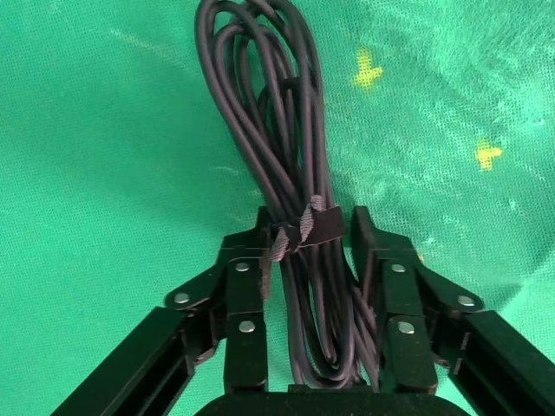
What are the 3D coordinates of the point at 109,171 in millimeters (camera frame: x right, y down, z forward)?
(-79, -17, 181)

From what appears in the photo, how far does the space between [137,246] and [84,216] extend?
2.9 cm

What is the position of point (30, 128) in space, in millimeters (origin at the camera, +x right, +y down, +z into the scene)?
(-115, -37, 180)

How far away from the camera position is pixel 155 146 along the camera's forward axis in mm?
177

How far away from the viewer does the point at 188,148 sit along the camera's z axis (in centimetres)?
17.6

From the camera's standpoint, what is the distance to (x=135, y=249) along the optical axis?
0.186 meters

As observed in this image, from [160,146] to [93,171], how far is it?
35 millimetres

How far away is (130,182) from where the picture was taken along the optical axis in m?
0.181

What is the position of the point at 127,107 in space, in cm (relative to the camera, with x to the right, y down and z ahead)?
(-6.9, -4.6, 17.5)

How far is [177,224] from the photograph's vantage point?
182 mm

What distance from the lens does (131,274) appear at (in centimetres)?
18.8

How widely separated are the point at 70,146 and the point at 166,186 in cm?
4.9

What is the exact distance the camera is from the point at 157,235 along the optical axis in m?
0.184

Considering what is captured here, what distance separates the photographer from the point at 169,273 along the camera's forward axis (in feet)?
0.610

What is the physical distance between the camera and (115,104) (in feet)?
0.574
